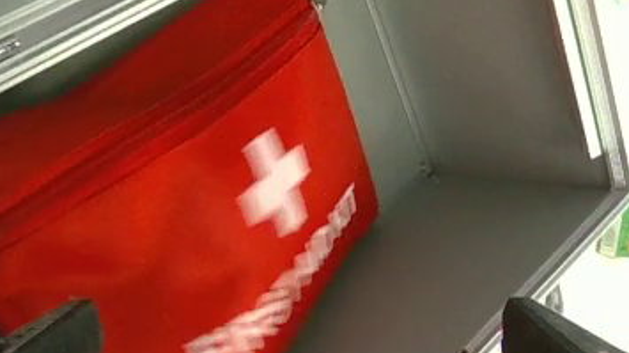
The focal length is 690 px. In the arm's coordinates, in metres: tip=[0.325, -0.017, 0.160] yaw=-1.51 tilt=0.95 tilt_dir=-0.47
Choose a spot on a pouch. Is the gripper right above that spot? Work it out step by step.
Pouch: pixel (174, 259)
Going straight down, the gripper lands at: (120, 253)
Error right in the image ≈ 0.019 m
Error up in the image ≈ -0.004 m
Image right, in the arm's axes = (cos(yaw), sin(yaw)) = (cos(-1.51), sin(-1.51)) = (0.061, -0.998)
Image up, in the arm's axes = (-sin(yaw), cos(yaw)) = (0.998, 0.061)
Move = error right × image right + error up × image up = 0.019 × (0.061, -0.998) + (-0.004) × (0.998, 0.061) = (-0.003, -0.019) m
New position = tip + move = (0.325, -0.017) + (-0.003, -0.019) = (0.322, -0.036) m
Distance to move = √((-0.003)² + (-0.019)²) = 0.019 m
Lined up (within 0.02 m)? 0.019 < 0.02, so yes
